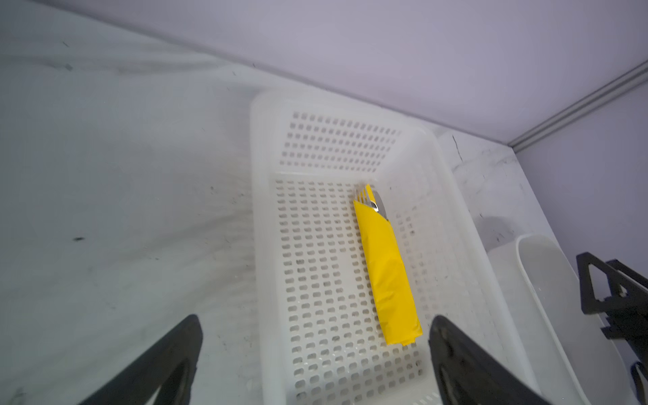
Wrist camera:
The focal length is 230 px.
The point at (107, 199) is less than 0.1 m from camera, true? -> nope
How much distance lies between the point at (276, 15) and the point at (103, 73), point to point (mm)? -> ~245 mm
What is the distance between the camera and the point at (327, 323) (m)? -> ~0.272 m
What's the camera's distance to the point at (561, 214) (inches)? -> ~24.7 in
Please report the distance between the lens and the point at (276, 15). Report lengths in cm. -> ~35.1 cm
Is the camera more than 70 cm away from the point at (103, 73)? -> nope
